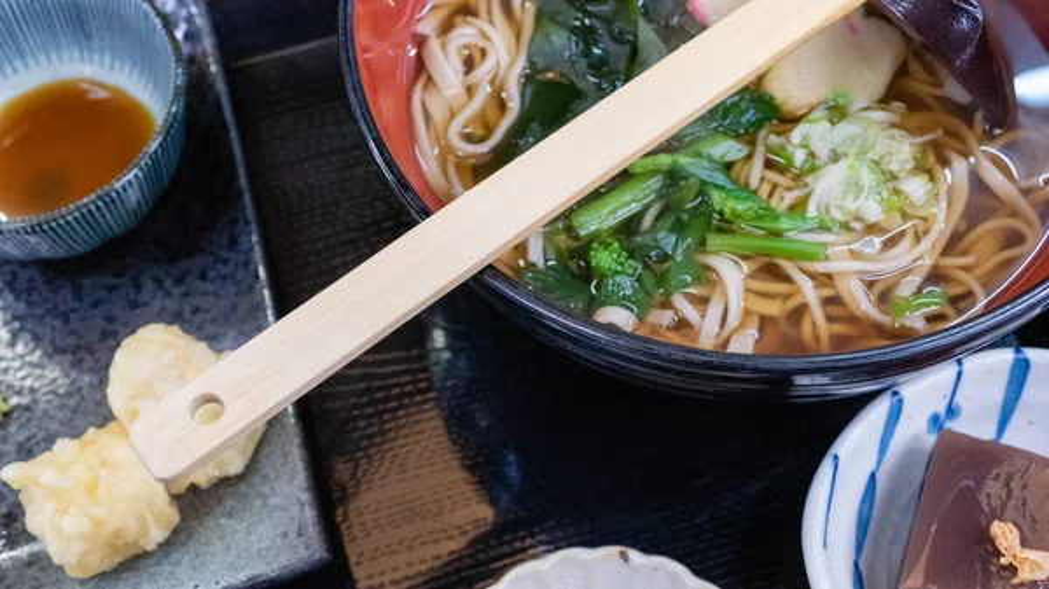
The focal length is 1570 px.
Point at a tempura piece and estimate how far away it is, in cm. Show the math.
Location: (163, 378)
Edges: (130, 336), (229, 476)
Apparent size = √((229 - 130)² + (476 - 336)²) = 171 px
True size ≈ 4.6 cm
Distance from the camera = focal length × true size / apparent size = 1570 × 4.6 / 171 = 42.2 cm
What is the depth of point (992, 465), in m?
0.38
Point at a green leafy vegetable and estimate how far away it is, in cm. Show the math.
Location: (754, 212)
Edges: (703, 189), (819, 226)
Apparent size = √((819 - 703)² + (226 - 189)²) = 122 px
True size ≈ 3.1 cm
Distance from the camera = focal length × true size / apparent size = 1570 × 3.1 / 122 = 39.9 cm
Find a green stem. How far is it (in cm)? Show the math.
Location: (766, 247)
Edges: (707, 242), (826, 252)
Apparent size = √((826 - 707)² + (252 - 242)²) = 119 px
True size ≈ 3.0 cm
Distance from the camera = focal length × true size / apparent size = 1570 × 3.0 / 119 = 39.6 cm
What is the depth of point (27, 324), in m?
0.44
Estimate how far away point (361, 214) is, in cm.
45.9
